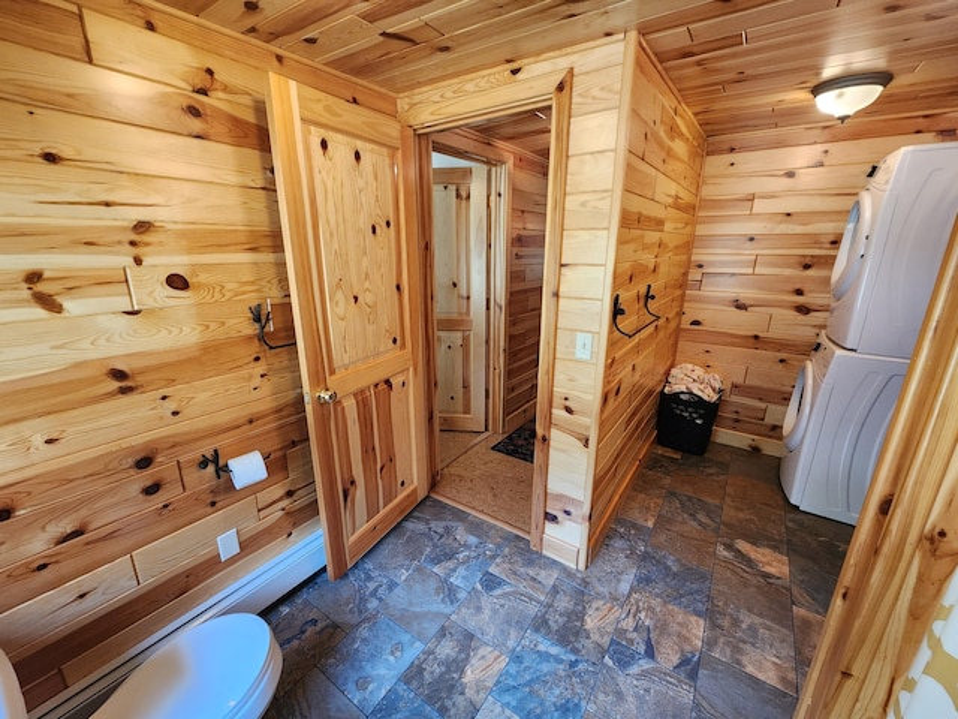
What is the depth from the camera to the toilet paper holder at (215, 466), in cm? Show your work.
Edges: (203, 453), (220, 479)
Physical span parallel to the image plane ≈ 11.2 cm
Span in the image = √((220 − 203)² + (479 − 453)²) = 31 px
Focal length ≈ 390 px
Depth = focal length × physical span / span in the image = 390 × 11.2 / 31 = 140.9 cm
